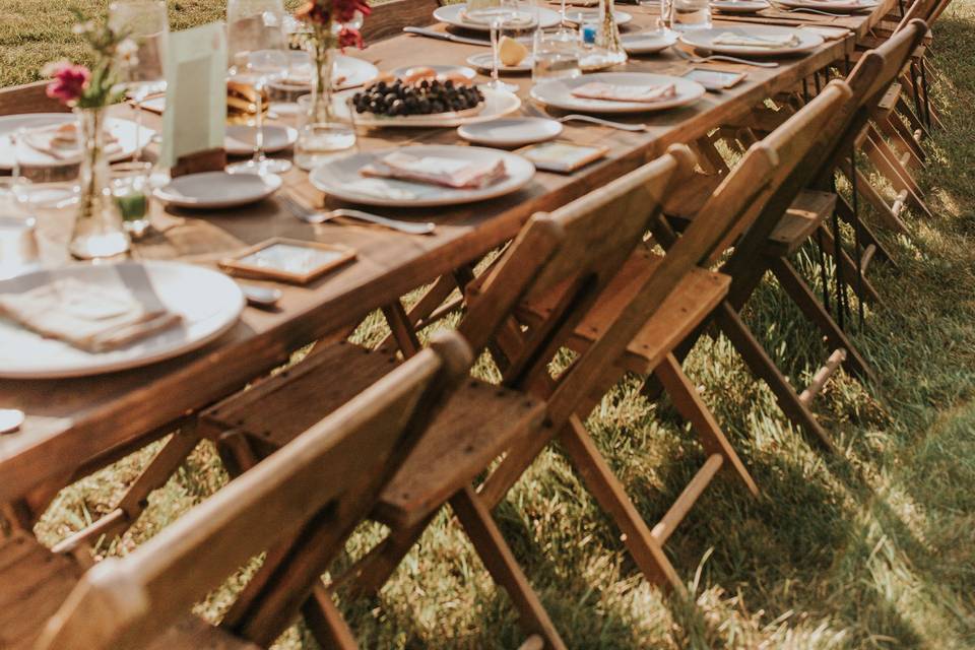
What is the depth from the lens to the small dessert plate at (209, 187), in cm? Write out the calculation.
Opposite edges: (152, 193), (281, 185)
True size parallel to the image plane: about 23.7 cm
Size in pixels = sqrt((281 - 152)^2 + (193 - 185)^2) = 129 px
Focal length: about 1100 px
Distance from the camera = focal length * true size / size in pixels = 1100 * 23.7 / 129 = 202.1 cm
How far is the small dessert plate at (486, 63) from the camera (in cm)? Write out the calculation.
Opposite edges: (466, 60), (532, 65)
True size parallel to the image plane: about 19.5 cm
Size in pixels = sqrt((532 - 466)^2 + (65 - 60)^2) = 66 px
Distance from the camera = focal length * true size / size in pixels = 1100 * 19.5 / 66 = 325.0 cm
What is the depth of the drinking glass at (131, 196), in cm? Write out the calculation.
Opposite edges: (133, 162), (135, 238)
True size parallel to the image plane: about 12.7 cm
Size in pixels = sqrt((135 - 133)^2 + (238 - 162)^2) = 76 px
Distance from the camera = focal length * true size / size in pixels = 1100 * 12.7 / 76 = 183.8 cm
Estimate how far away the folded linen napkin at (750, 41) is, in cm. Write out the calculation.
Opposite edges: (712, 39), (799, 42)
True size parallel to the image plane: about 28.2 cm
Size in pixels = sqrt((799 - 712)^2 + (42 - 39)^2) = 87 px
Distance from the camera = focal length * true size / size in pixels = 1100 * 28.2 / 87 = 356.6 cm
